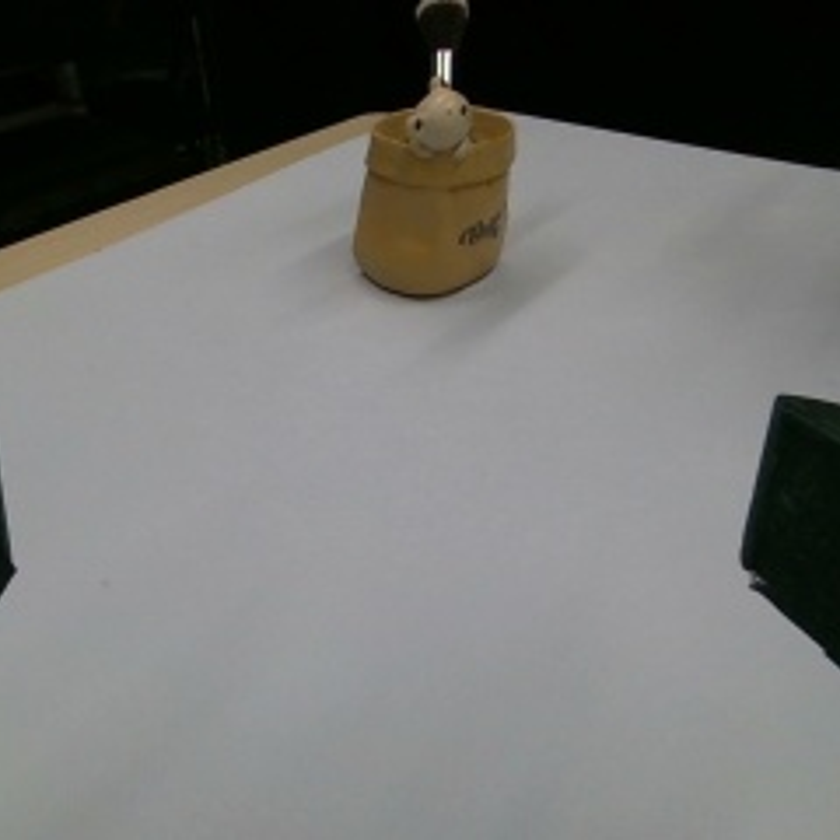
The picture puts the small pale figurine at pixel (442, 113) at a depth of 34.0cm.
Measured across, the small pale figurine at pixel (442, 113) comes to 2.7cm.
